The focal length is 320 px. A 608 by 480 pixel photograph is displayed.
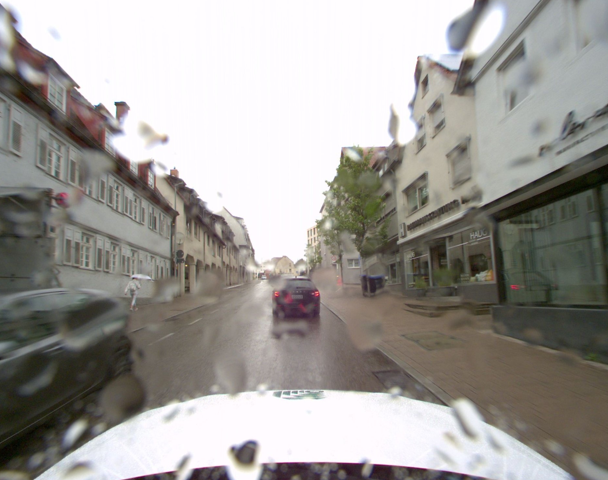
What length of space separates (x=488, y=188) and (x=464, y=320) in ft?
11.7

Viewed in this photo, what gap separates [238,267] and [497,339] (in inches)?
2225

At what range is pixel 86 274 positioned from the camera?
39.6 feet

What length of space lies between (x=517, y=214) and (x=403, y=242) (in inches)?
439

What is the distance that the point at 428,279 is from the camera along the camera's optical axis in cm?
1560

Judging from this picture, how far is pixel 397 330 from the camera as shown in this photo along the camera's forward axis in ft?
25.5

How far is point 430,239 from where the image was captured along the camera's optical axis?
1403 cm

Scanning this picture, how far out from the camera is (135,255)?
1663cm

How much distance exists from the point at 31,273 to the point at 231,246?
46286 millimetres

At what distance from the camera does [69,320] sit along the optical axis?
3.64m

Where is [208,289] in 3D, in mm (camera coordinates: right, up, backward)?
(-10676, -5544, -34539)

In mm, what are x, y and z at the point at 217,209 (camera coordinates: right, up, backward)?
(-16982, 5710, -62101)

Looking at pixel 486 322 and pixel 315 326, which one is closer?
pixel 486 322

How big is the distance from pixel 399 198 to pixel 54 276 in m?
16.4

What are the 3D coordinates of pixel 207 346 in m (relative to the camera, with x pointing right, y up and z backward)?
(-2.13, -2.30, -6.67)

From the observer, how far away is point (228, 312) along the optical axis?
13042 millimetres

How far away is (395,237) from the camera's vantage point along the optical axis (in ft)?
63.0

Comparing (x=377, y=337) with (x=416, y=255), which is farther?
(x=416, y=255)

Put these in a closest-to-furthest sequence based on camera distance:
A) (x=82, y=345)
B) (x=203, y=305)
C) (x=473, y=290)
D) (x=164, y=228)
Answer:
(x=82, y=345), (x=473, y=290), (x=203, y=305), (x=164, y=228)

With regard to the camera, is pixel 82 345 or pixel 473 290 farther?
pixel 473 290

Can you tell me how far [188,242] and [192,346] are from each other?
21375 millimetres

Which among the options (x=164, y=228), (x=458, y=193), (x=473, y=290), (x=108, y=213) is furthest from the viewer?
(x=164, y=228)

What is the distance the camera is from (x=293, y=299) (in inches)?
417
